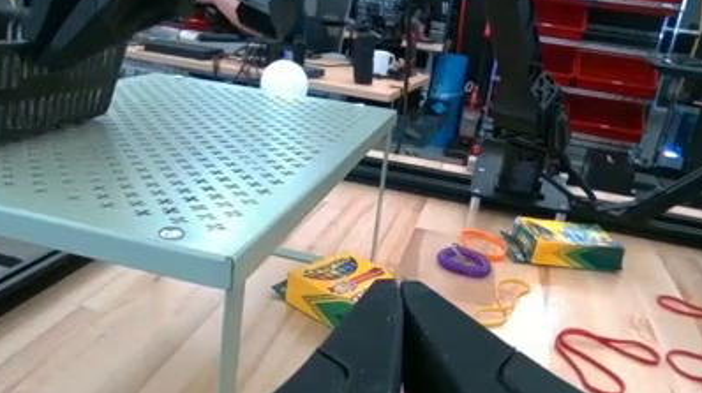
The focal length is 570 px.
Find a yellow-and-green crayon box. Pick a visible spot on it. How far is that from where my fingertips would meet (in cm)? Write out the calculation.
Where the fingertips would meet: at (401, 311), depth ≈ 11.0 cm
Yellow-and-green crayon box: at (561, 244), depth ≈ 59.0 cm
Ahead = object depth − fingertip depth = 59.0 − 11.0 = 48.0 cm
Right of the fingertips ≈ 21.0 cm
Down from the fingertips ≈ 1.4 cm
Distance = √(ahead² + right² + down²) = √(48.0² + 21.0² + 1.4²) = 52.4 cm
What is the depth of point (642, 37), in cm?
358.8
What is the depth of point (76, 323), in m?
0.406
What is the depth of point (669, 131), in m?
3.566
